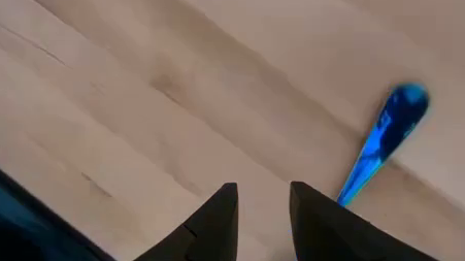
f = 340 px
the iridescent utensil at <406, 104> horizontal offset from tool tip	Right 64 millimeters.
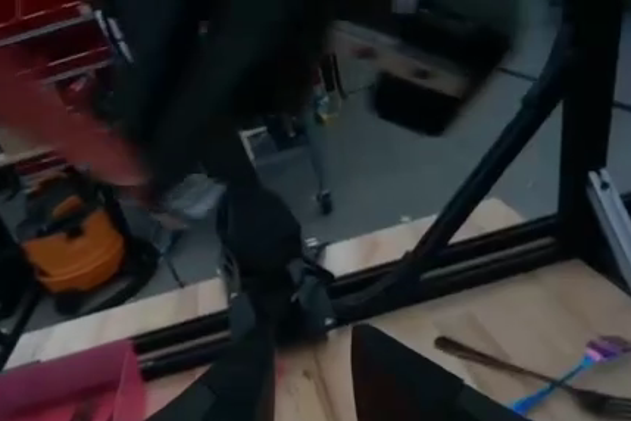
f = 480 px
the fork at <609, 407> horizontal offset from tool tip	Right 259 millimeters.
